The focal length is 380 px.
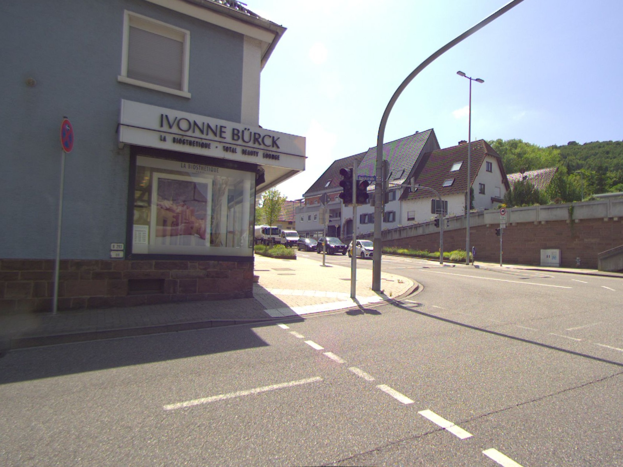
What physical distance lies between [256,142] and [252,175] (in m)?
0.85

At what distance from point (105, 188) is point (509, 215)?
1274 inches

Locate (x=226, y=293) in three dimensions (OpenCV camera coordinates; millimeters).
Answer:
(-1971, 1342, 9050)

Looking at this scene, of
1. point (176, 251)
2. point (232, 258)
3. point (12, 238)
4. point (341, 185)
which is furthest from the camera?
point (341, 185)

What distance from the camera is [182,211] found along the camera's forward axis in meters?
9.21

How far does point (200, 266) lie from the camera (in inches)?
350

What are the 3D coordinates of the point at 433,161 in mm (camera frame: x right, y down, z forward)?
(16040, -9091, 49543)

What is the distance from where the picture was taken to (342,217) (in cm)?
6123

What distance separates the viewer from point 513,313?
25.0 ft

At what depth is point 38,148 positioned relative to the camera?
7466 mm

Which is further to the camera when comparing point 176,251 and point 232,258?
point 232,258

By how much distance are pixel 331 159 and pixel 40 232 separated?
6797 cm

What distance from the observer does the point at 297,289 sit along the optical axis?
10.1 metres

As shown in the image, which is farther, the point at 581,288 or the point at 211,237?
the point at 581,288

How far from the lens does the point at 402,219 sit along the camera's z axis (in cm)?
5031

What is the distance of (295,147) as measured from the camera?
9380 mm

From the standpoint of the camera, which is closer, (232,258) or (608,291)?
(232,258)

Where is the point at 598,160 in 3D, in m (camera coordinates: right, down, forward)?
(45.36, -11.07, 57.86)

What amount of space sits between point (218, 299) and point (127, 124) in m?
3.90

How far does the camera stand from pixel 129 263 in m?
8.15

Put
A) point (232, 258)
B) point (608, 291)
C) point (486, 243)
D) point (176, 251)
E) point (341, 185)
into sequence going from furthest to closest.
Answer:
point (486, 243) > point (608, 291) > point (341, 185) > point (232, 258) > point (176, 251)

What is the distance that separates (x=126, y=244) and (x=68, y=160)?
1.84 metres

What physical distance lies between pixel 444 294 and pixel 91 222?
8540mm
